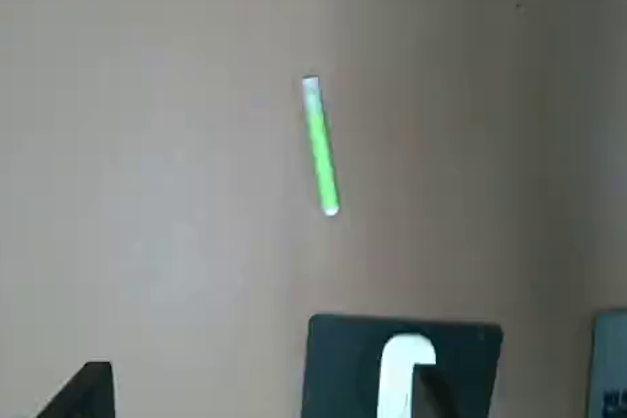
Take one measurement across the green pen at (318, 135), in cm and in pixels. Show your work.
Actual size ≈ 13.6 cm
Edges: (310, 76), (331, 216)
Size in pixels = √((331 − 310)² + (216 − 76)²) = 142 px
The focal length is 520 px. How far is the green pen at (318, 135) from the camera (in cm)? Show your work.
Depth = focal length × actual size ÷ size in pixels = 520 × 13.6 ÷ 142 = 49.8 cm
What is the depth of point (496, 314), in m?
0.54
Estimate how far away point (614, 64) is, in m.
0.49
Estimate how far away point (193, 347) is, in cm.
55.5
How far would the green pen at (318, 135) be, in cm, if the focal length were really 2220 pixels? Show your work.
Depth = focal length × actual size ÷ size in pixels = 2220 × 13.6 ÷ 142 = 212.6 cm
